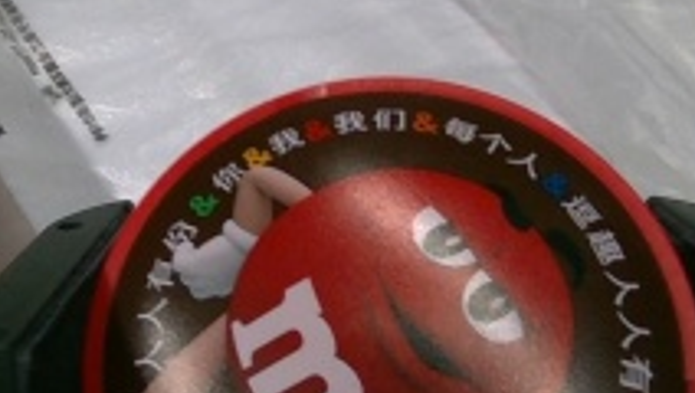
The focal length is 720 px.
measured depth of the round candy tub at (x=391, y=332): 0.074 metres.
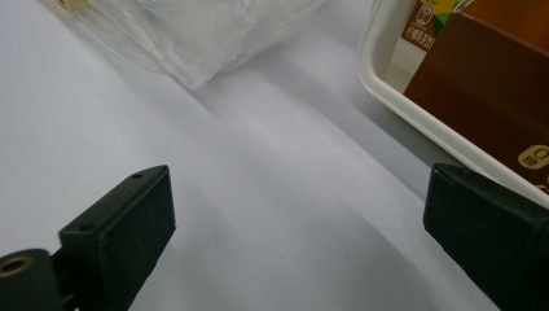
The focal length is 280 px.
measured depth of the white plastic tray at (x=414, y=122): 0.116 metres.
